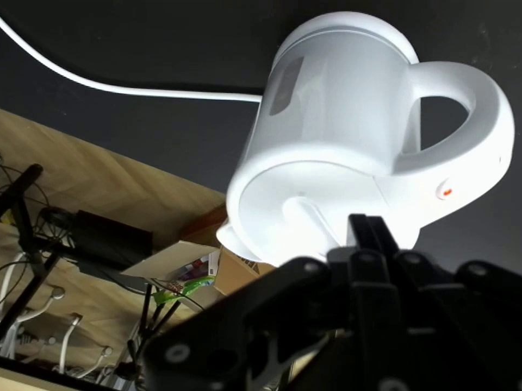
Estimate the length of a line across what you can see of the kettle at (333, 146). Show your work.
Physical size: about 14.6 cm
Opposite edges: (255, 118), (477, 197)
Size in the image = sqrt((477 - 255)^2 + (197 - 118)^2) = 236 px
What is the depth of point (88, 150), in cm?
159.3
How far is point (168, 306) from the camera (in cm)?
203.4
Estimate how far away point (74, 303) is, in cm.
265.1
